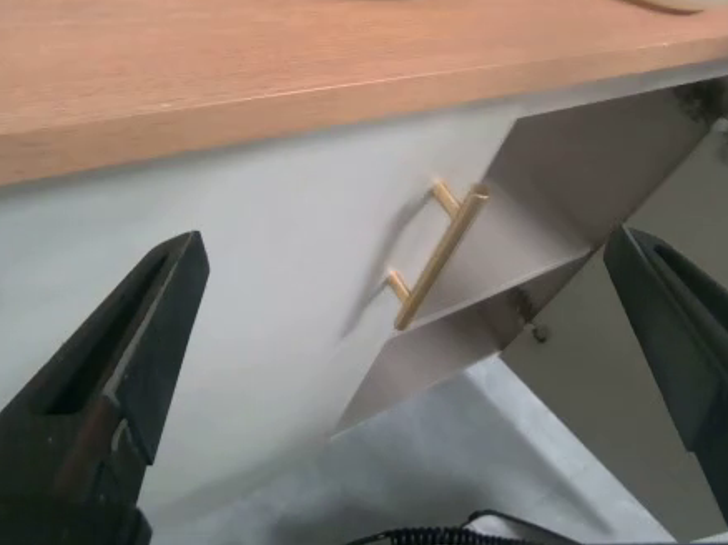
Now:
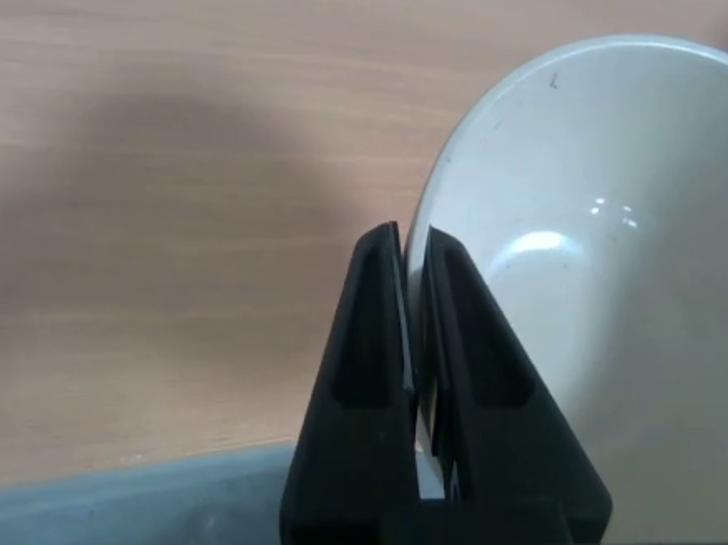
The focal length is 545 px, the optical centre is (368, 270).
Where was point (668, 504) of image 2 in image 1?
out of view
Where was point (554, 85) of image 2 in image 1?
out of view
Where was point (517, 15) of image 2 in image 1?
out of view
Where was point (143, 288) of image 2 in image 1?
out of view
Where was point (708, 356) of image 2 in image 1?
out of view
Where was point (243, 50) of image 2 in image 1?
out of view
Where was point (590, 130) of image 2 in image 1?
out of view
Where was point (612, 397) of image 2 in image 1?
out of view
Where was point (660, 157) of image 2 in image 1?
out of view
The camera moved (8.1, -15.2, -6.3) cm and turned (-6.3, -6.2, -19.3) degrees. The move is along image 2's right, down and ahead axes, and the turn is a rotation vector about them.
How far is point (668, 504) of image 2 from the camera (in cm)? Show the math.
In image 1: out of view, so can't triangulate
Estimated depth ≈ 16.1 cm
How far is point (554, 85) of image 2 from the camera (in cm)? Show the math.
In image 1: out of view, so can't triangulate
Estimated depth ≈ 14.8 cm
